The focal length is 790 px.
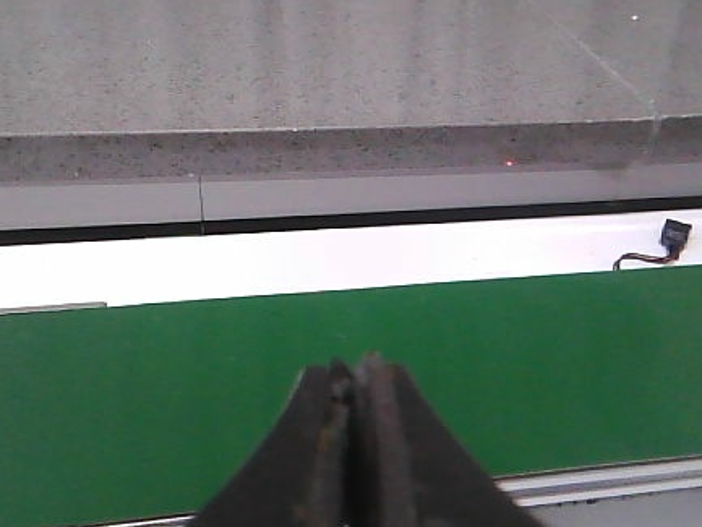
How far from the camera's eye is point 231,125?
0.607 meters

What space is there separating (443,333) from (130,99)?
0.340 m

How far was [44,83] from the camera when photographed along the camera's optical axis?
65.4 centimetres

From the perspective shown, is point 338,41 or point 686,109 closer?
point 686,109

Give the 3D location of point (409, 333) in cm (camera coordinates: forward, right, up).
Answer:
(45.5, 3.3, -4.0)

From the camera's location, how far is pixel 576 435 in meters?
0.395

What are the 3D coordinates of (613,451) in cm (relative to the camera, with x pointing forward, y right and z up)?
(38.8, 12.6, -9.0)

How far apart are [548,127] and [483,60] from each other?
0.138 metres

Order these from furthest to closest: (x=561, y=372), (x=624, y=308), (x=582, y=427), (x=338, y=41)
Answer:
1. (x=338, y=41)
2. (x=624, y=308)
3. (x=561, y=372)
4. (x=582, y=427)

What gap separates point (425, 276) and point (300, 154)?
0.137m

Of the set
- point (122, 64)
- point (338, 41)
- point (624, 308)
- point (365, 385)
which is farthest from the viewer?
point (338, 41)

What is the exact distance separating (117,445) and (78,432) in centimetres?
2.1

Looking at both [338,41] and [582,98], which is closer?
[582,98]

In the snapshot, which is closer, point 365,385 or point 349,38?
point 365,385

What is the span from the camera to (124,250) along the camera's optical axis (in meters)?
0.627

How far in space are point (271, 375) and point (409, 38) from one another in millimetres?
473

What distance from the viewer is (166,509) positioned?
1.155 feet

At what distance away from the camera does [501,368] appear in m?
0.433

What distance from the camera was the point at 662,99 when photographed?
0.681m

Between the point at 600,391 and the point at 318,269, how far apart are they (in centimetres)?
25.7

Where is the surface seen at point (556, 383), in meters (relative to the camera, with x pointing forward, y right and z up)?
(0.425, 0.109, -0.063)

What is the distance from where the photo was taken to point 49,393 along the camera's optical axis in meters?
0.406

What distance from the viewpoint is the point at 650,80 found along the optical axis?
716mm
